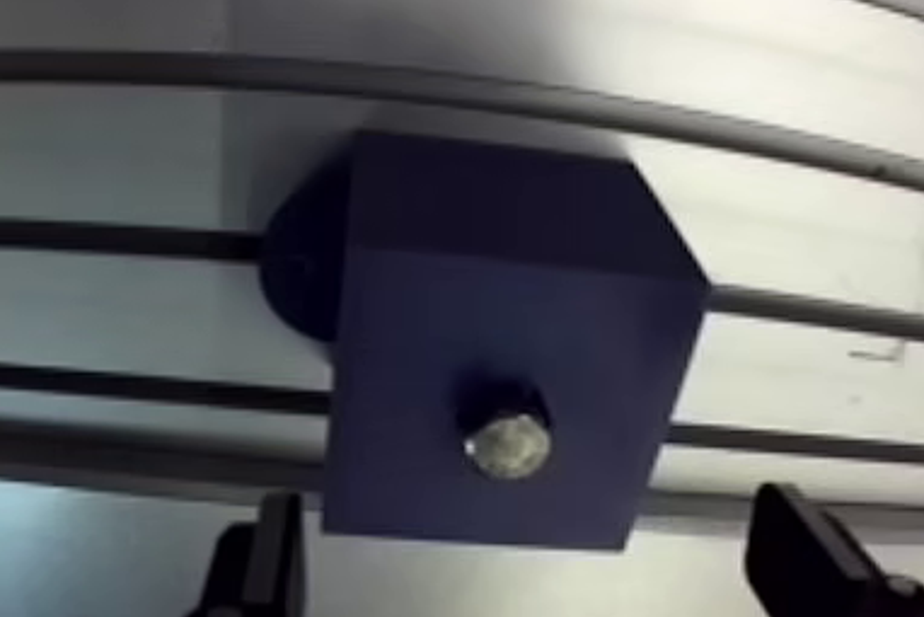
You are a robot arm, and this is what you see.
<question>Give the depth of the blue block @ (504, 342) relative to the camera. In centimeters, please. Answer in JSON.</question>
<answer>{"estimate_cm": 18.6}</answer>
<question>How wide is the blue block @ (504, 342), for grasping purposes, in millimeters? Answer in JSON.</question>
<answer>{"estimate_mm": 73}</answer>
